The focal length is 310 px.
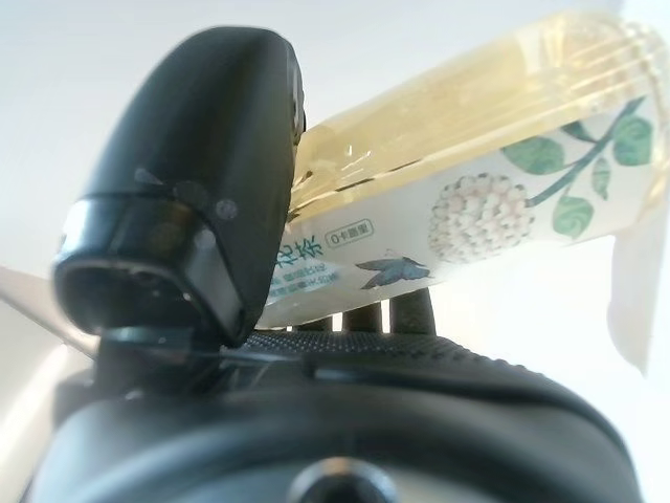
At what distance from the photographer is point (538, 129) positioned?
0.230ft

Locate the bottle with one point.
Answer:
[470,199]

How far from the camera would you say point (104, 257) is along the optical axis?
0.149 ft

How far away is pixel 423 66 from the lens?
0.682ft

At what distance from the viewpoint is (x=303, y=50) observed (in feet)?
0.696

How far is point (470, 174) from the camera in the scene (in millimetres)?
75
